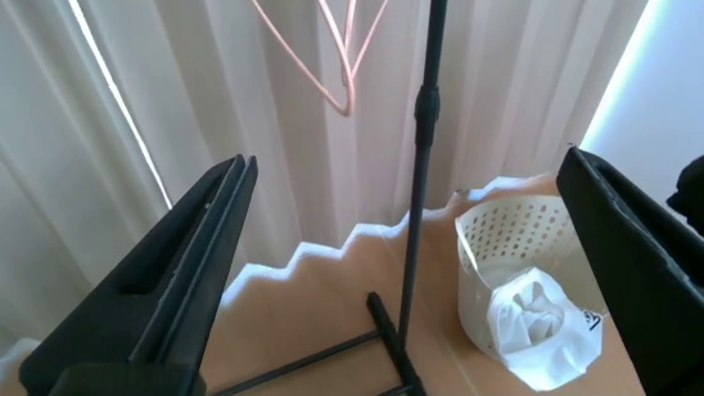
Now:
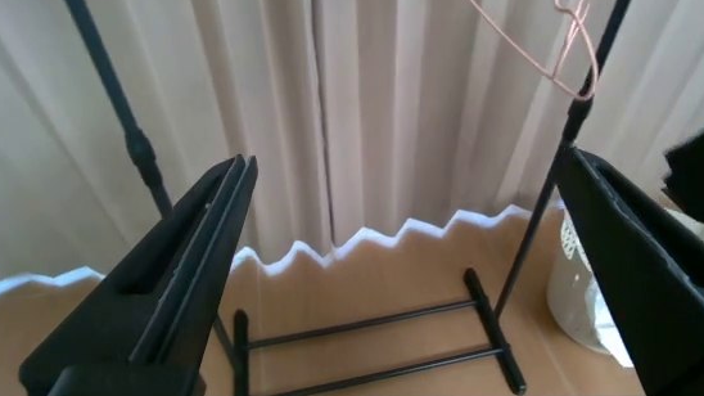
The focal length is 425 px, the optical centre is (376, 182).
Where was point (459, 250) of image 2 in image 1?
[361, 270]
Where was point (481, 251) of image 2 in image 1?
[385, 268]
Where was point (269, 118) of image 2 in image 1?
[72, 159]
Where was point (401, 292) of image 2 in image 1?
[296, 334]
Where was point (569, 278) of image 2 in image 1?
[472, 294]
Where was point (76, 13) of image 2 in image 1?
out of view
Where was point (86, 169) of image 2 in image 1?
out of view
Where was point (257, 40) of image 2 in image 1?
[15, 60]
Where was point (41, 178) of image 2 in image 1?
out of view
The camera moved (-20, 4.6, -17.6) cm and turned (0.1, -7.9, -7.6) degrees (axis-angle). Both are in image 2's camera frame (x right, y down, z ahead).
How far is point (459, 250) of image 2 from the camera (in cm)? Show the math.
In image 1: (361, 270)
Lens distortion: small
Without the rotation = (361, 270) rotated by (-0.1, 7.9, 7.6) degrees = (408, 272)
Parallax in x = 408 - 459 = -51 px
Pixels from centre = 408 - 376 = 32 px
Depth = (focal length × move right - pixels from centre × move ahead) / parallax = (425 × (-20) - 32 × (-17.6)) / (-51) = (-8500 - (-563.2)) / (-51) = -7936.8 / (-51) = 155.6 cm
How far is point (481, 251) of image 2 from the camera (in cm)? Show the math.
In image 1: (385, 268)
Lens distortion: small
Without the rotation = (385, 268) rotated by (-0.1, 7.9, 7.6) degrees = (432, 274)
Parallax in x = 432 - 481 = -49 px
Pixels from centre = 432 - 376 = 56 px
Depth = (focal length × move right - pixels from centre × move ahead) / parallax = (425 × (-20) - 56 × (-17.6)) / (-49) = (-8500 - (-985.6)) / (-49) = -7514.4 / (-49) = 153.4 cm
